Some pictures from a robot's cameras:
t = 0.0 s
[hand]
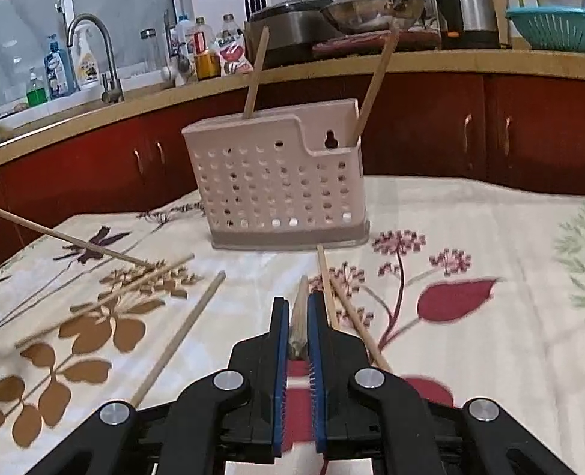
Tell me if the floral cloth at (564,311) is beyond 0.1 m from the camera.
yes
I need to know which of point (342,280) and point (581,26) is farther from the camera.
point (581,26)
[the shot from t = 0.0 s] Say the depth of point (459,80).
0.578 m
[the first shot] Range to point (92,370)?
0.267 m
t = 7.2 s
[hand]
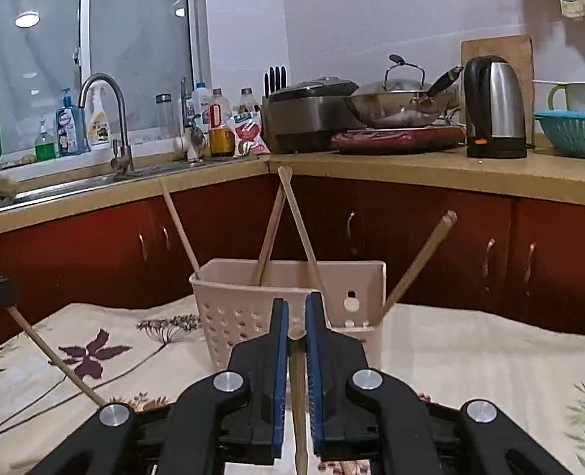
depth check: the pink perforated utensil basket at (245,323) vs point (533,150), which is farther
point (533,150)
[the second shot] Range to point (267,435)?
0.067 m
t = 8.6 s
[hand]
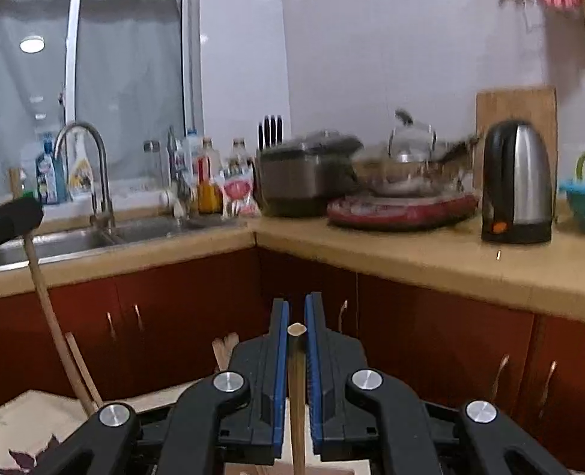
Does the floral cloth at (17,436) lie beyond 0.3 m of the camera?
yes
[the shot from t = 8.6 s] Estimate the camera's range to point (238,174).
1.247 m
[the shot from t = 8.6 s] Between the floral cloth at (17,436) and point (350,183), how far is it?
1.005 m
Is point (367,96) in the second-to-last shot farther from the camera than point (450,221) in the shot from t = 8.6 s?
yes
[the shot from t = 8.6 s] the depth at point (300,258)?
0.842 m
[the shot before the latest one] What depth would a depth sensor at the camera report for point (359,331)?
0.315 m
